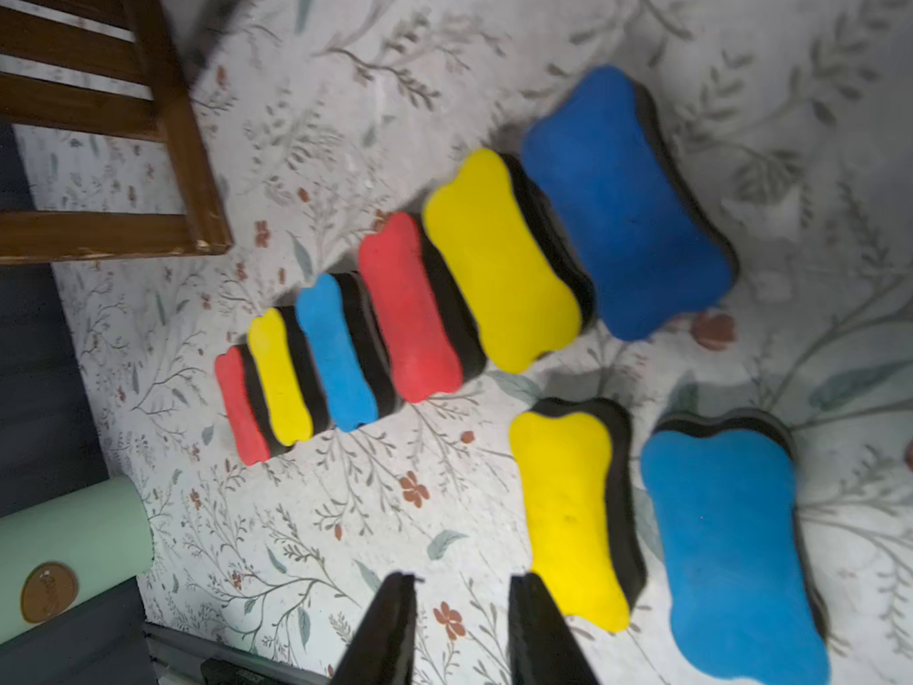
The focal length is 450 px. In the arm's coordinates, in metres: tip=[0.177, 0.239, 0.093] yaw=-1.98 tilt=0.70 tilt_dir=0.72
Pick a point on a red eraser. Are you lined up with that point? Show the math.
Red eraser: at (421, 355)
Going straight down, the gripper lands at: (591, 477)
Gap right in the image ≈ -0.073 m
Gap up in the image ≈ 0.028 m
Image right, in the arm's axes = (cos(yaw), sin(yaw)) = (cos(-1.98), sin(-1.98)) = (-0.398, -0.917)
Image up, in the arm's axes = (-sin(yaw), cos(yaw)) = (0.917, -0.398)
Move = gap right × image right + gap up × image up = -0.073 × (-0.398, -0.917) + 0.028 × (0.917, -0.398) = (0.055, 0.056) m
Goal = tip + move = (0.177, 0.239) + (0.055, 0.056) = (0.232, 0.295) m
Distance to move = √(0.055² + 0.056²) = 0.078 m
Lined up (within 0.02 m)? 0.078 ≥ 0.02, so no
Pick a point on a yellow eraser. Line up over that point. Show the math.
Yellow eraser: at (523, 305)
Going straight down, the gripper lands at: (591, 477)
Gap right in the image ≈ -0.027 m
Gap up in the image ≈ 0.050 m
Image right, in the arm's axes = (cos(yaw), sin(yaw)) = (cos(-1.98), sin(-1.98)) = (-0.398, -0.917)
Image up, in the arm's axes = (-sin(yaw), cos(yaw)) = (0.917, -0.398)
Move = gap right × image right + gap up × image up = -0.027 × (-0.398, -0.917) + 0.050 × (0.917, -0.398) = (0.057, 0.005) m
Goal = tip + move = (0.177, 0.239) + (0.057, 0.005) = (0.234, 0.244) m
Distance to move = √(0.057² + 0.005²) = 0.057 m
Lined up to begin with (within 0.02 m)? 0.057 ≥ 0.02, so no
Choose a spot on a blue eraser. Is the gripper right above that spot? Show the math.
Blue eraser: at (656, 257)
Going straight down, the gripper lands at: (591, 477)
Gap right in the image ≈ 0.015 m
Gap up in the image ≈ 0.065 m
Image right, in the arm's axes = (cos(yaw), sin(yaw)) = (cos(-1.98), sin(-1.98)) = (-0.398, -0.917)
Image up, in the arm's axes = (-sin(yaw), cos(yaw)) = (0.917, -0.398)
Move = gap right × image right + gap up × image up = 0.015 × (-0.398, -0.917) + 0.065 × (0.917, -0.398) = (0.054, -0.040) m
Goal = tip + move = (0.177, 0.239) + (0.054, -0.040) = (0.231, 0.199) m
Distance to move = √(0.054² + (-0.040)²) = 0.067 m
Lined up (within 0.02 m)? 0.067 ≥ 0.02, so no
